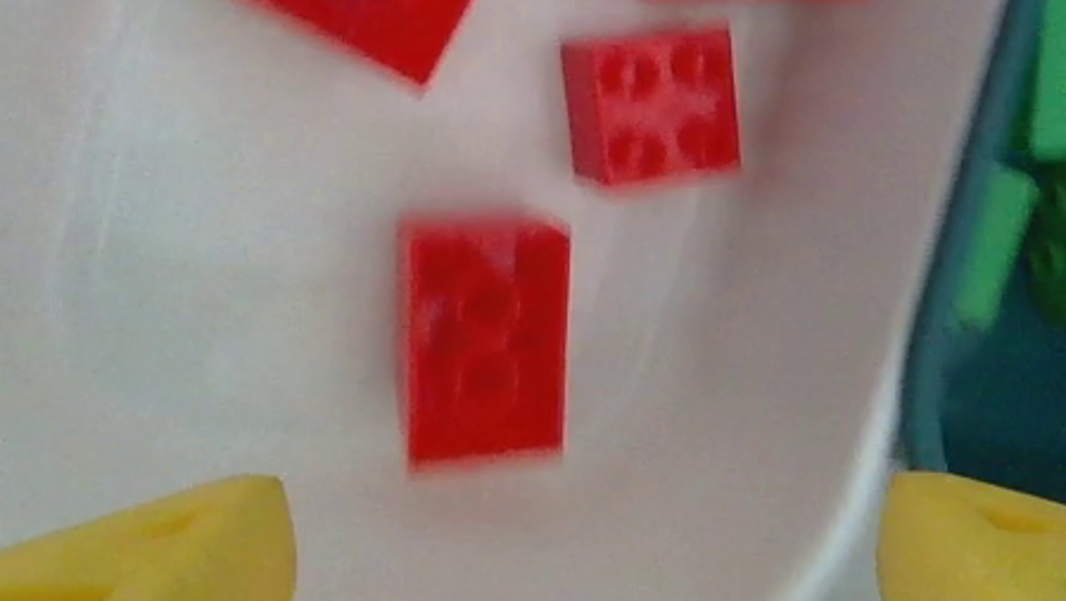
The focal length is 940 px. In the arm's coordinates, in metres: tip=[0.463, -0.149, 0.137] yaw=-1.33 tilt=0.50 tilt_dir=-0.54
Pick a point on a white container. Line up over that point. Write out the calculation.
White container: at (817, 312)
Where the gripper would land: (407, 307)
Error right in the image ≈ 0.078 m
Error up in the image ≈ -0.003 m
Image right, in the arm's axes = (cos(yaw), sin(yaw)) = (cos(-1.33), sin(-1.33)) = (0.238, -0.971)
Image up, in the arm's axes = (-sin(yaw), cos(yaw)) = (0.971, 0.238)
Move = error right × image right + error up × image up = 0.078 × (0.238, -0.971) + (-0.003) × (0.971, 0.238) = (0.016, -0.076) m
Goal = tip + move = (0.463, -0.149) + (0.016, -0.076) = (0.479, -0.225) m
Distance to move = √(0.016² + (-0.076)²) = 0.078 m
Lined up before the move (within 0.02 m)? 0.078 ≥ 0.02, so no
